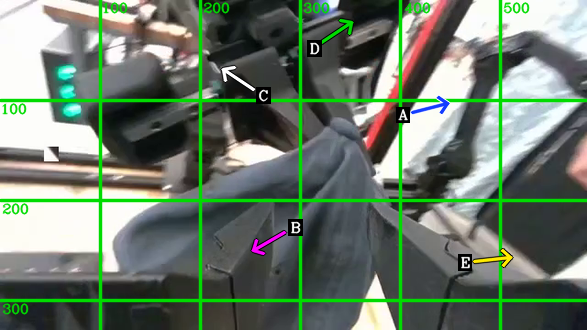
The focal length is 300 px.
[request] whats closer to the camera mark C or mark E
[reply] mark C
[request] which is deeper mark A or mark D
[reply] mark A
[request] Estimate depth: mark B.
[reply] approximately 0.072 metres
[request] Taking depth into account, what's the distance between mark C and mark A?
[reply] approximately 2.753 metres
